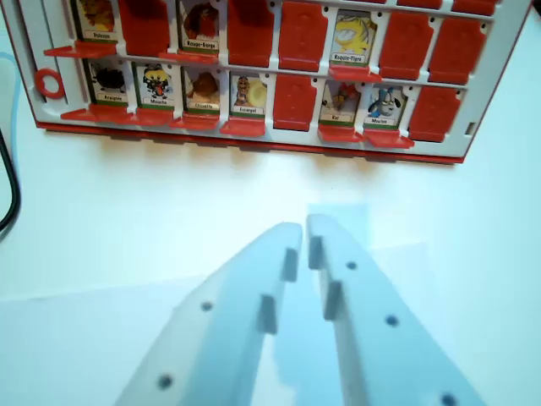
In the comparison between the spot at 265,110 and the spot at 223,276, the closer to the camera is the spot at 223,276.
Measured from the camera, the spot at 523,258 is 20.4 cm away.
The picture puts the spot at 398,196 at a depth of 21.4 cm.
